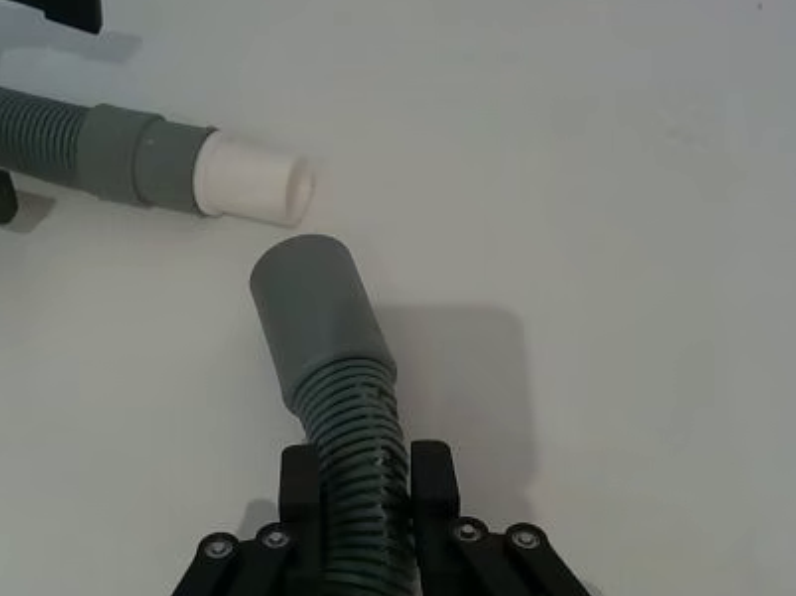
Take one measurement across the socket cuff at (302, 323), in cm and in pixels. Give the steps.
Actual span ≈ 2.5 cm
Opposite edges: (266, 338), (368, 298)
Span in the image = √((368 - 266)² + (338 - 298)²) = 110 px
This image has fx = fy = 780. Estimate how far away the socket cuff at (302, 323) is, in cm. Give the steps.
Distance from the camera = focal length · actual span / span in the image = 780 · 2.5 / 110 = 17.7 cm
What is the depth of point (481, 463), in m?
0.176
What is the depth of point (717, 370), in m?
0.178
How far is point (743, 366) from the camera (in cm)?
17.8
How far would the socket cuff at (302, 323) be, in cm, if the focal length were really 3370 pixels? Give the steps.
Distance from the camera = focal length · actual span / span in the image = 3370 · 2.5 / 110 = 76.6 cm
